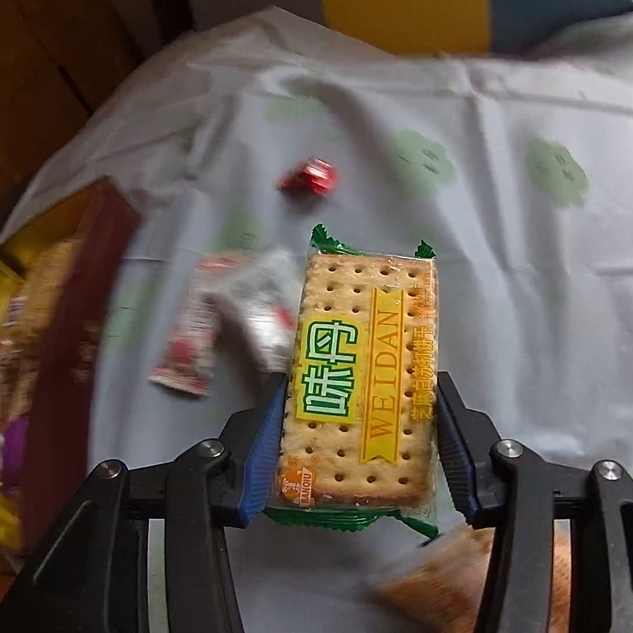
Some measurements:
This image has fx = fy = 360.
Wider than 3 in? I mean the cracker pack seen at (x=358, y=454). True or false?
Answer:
False
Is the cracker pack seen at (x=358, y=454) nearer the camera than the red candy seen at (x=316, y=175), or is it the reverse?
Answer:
The cracker pack
